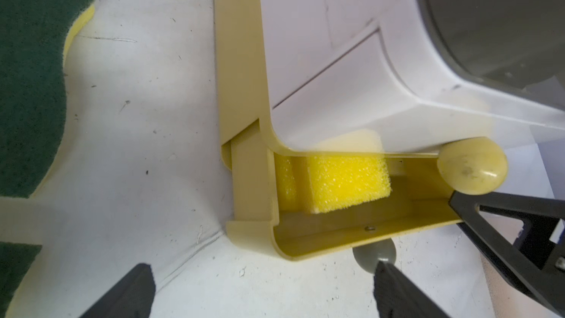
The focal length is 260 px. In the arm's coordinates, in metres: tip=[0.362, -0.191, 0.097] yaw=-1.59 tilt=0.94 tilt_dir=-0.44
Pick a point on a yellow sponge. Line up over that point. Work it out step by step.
Yellow sponge: pixel (320, 182)
Where the gripper would land: (205, 261)
Offset right in the picture ≈ 0.046 m
Offset up in the picture ≈ 0.040 m
Picture right, in the arm's axes = (cos(yaw), sin(yaw)) = (cos(-1.59), sin(-1.59)) = (-0.019, -1.000)
Picture up, in the arm's axes = (-sin(yaw), cos(yaw)) = (1.000, -0.019)
Move = offset right × picture right + offset up × picture up = 0.046 × (-0.019, -1.000) + 0.040 × (1.000, -0.019) = (0.039, -0.047) m
Target = tip + move = (0.362, -0.191) + (0.039, -0.047) = (0.401, -0.238) m
Length of the move = √(0.039² + (-0.047)²) = 0.061 m
Already lined up (within 0.02 m)? 0.061 ≥ 0.02, so no
